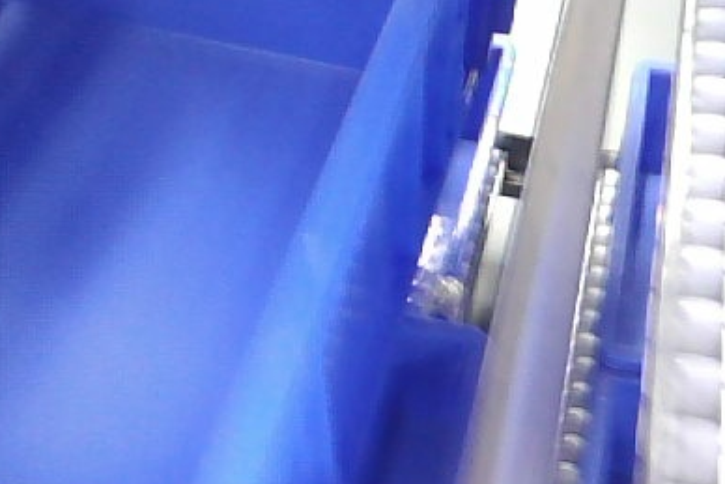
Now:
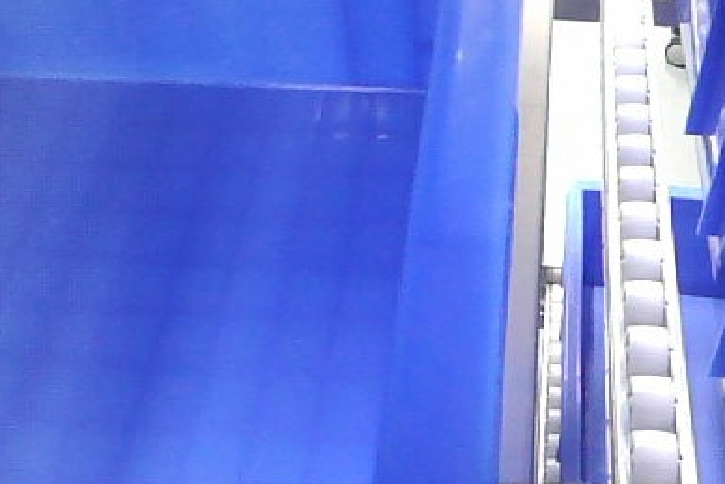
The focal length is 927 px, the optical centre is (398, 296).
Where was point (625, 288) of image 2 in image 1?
[687, 161]
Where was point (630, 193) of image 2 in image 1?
[705, 68]
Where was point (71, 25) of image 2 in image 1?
out of view
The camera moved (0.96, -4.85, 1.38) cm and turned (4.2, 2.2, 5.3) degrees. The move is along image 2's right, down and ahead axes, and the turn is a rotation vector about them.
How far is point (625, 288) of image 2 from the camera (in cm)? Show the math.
Match in image 1: (687, 161)
Lens distortion: small
Without the rotation = (687, 161) rotated by (-4.2, -2.2, -5.3) degrees = (636, 207)
Parallax in y = 207 - 288 = -81 px
Pixels from centre = 207 - 296 = -89 px
Depth = (focal length · move down - pixels from centre · move ahead) / parallax = (927 · (-4.85) - (-89) · 1.38) / (-81) = (-4495.95 - (-122.82)) / (-81) = -4373.13 / (-81) = 54.0 cm
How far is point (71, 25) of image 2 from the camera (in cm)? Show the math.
Match in image 1: out of view, so can't triangulate
Depth ≈ 36.5 cm
